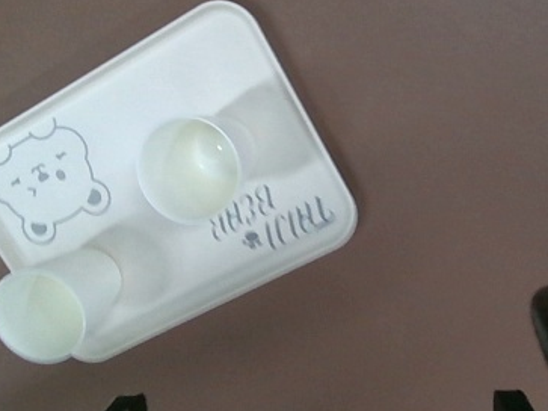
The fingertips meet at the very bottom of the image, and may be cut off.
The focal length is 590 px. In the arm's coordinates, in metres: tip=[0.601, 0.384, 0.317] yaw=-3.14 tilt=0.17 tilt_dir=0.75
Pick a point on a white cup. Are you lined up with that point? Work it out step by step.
White cup: pixel (44, 305)
Where the gripper would land: (390, 168)
Offset right in the image ≈ -0.259 m
Offset up in the image ≈ -0.092 m
Image right, in the arm's axes = (cos(yaw), sin(yaw)) = (cos(-3.14), sin(-3.14)) = (-1.000, -0.002)
Image up, in the arm's axes = (-sin(yaw), cos(yaw)) = (0.002, -1.000)
Move = offset right * image right + offset up * image up = -0.259 * (-1.000, -0.002) + (-0.092) * (0.002, -1.000) = (0.259, 0.093) m
Target = tip + move = (0.601, 0.384) + (0.259, 0.093) = (0.860, 0.477) m
Distance to move = sqrt(0.259^2 + 0.093^2) = 0.275 m
Lined up (within 0.02 m)? 0.275 >= 0.02, so no
